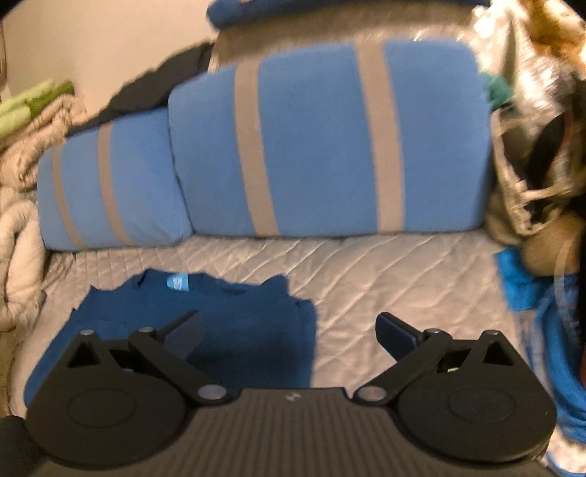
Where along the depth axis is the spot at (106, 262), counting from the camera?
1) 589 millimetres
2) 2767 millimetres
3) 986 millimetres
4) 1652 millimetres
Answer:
1
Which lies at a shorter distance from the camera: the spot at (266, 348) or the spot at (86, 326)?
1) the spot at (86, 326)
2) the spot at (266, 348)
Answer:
2
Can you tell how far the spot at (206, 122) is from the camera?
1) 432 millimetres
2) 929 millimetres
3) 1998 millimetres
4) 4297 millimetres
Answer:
1
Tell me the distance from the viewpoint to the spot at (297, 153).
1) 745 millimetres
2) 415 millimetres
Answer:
2
